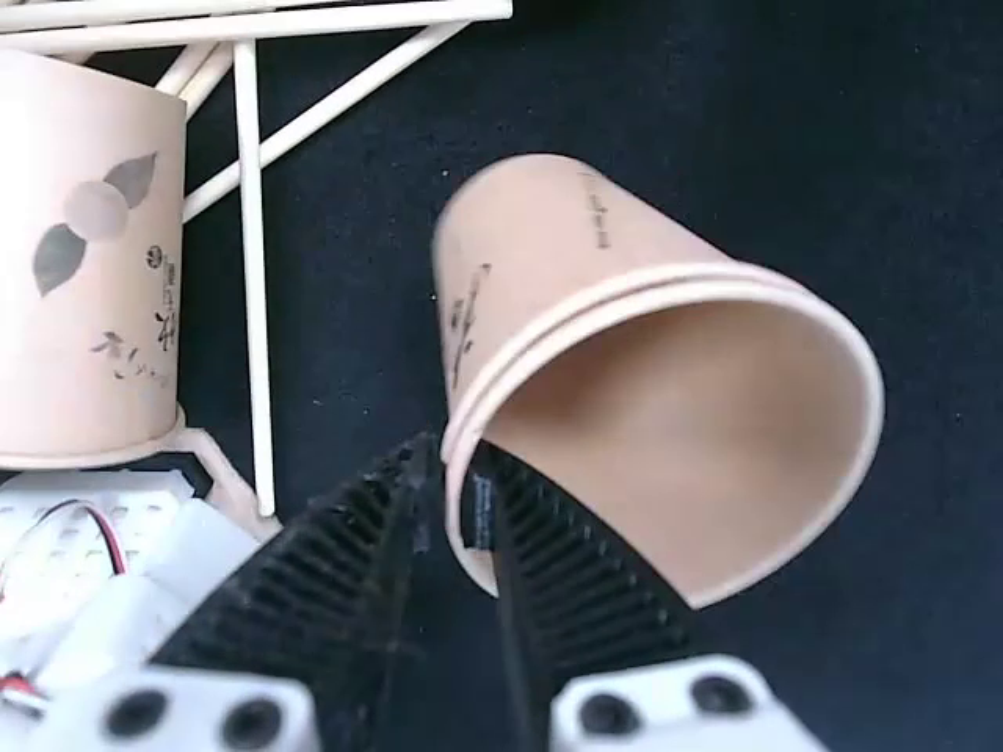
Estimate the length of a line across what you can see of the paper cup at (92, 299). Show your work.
True size ≈ 8.6 cm
Opposite edges: (92, 71), (92, 464)
Size in pixels = 464 - 71 = 393 px
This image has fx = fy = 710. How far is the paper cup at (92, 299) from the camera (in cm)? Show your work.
Depth = focal length × true size / size in pixels = 710 × 8.6 / 393 = 15.5 cm
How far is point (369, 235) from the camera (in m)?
0.219
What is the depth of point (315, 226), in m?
0.216
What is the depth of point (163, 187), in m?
0.167
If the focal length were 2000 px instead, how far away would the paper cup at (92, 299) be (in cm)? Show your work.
Depth = focal length × true size / size in pixels = 2000 × 8.6 / 393 = 43.8 cm
